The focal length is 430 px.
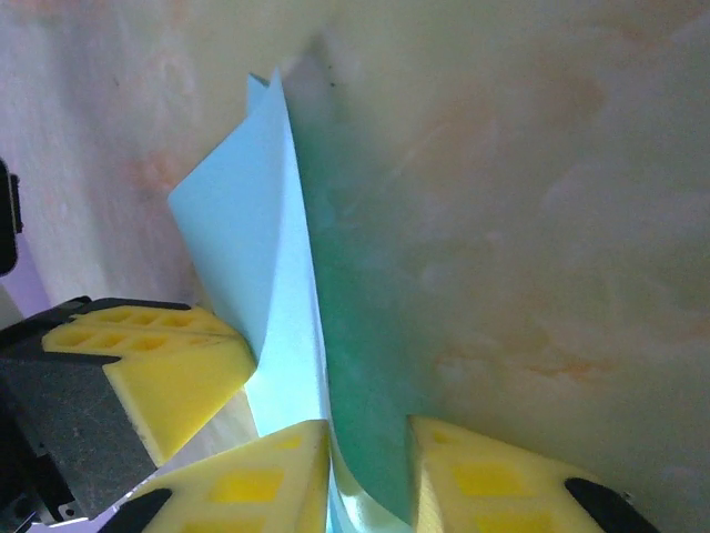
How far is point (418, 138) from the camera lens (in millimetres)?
75

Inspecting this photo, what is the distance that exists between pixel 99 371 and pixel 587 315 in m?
0.121

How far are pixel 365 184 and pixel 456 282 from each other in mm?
27

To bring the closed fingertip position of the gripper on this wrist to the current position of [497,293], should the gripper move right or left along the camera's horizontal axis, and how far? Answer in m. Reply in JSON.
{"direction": "right", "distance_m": 0.022}

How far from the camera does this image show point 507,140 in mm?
64

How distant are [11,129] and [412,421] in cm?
42.7

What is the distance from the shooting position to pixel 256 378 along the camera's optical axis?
147 mm

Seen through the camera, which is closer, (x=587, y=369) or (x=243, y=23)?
(x=587, y=369)

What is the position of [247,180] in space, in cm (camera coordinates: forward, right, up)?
(11.4, -2.9, 2.3)

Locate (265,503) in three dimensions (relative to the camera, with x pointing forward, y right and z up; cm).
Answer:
(6.1, -1.3, -3.3)

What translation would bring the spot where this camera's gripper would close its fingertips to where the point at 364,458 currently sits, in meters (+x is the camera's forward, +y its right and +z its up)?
(0.028, 0.000, -0.017)

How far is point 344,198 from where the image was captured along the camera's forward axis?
0.093 metres

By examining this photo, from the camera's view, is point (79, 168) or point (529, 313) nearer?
point (529, 313)

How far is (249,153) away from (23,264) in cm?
63.2

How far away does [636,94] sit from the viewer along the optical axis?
2.01 inches

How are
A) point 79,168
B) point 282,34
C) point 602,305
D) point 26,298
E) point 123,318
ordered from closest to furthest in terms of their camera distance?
point 602,305
point 282,34
point 123,318
point 79,168
point 26,298

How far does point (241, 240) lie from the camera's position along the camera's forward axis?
12.7cm

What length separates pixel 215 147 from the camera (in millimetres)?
125

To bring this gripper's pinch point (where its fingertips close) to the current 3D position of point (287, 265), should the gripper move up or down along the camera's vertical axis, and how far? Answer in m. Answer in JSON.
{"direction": "up", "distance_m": 0.037}

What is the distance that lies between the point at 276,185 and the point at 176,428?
79 millimetres

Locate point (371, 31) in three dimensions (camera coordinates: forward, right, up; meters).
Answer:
(0.075, 0.002, 0.041)

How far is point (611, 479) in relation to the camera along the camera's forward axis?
0.226 ft

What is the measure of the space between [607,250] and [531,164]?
1.6 cm

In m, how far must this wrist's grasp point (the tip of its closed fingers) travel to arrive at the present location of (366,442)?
0.027

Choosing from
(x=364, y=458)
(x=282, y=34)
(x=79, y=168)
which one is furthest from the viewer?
(x=79, y=168)

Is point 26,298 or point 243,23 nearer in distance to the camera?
point 243,23

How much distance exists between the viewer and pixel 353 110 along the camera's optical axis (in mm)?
83
